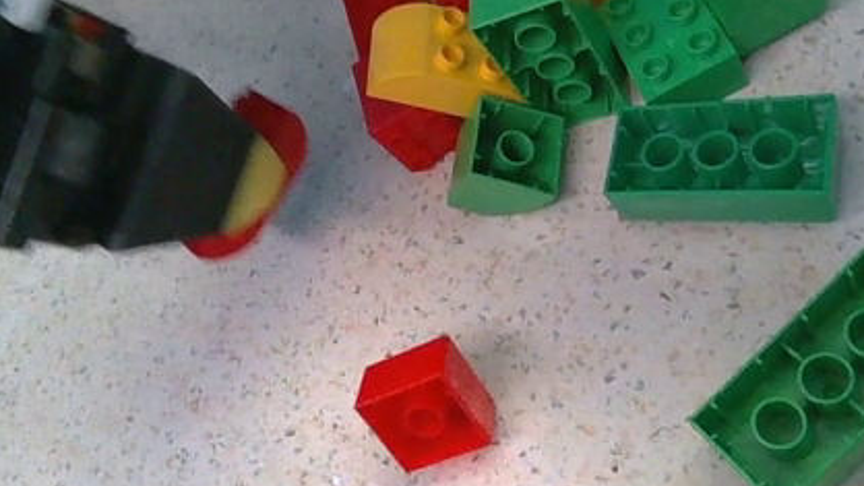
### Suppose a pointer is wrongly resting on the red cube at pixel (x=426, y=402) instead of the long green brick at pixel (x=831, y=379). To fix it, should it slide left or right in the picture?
right

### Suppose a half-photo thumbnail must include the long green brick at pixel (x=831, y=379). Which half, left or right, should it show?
right

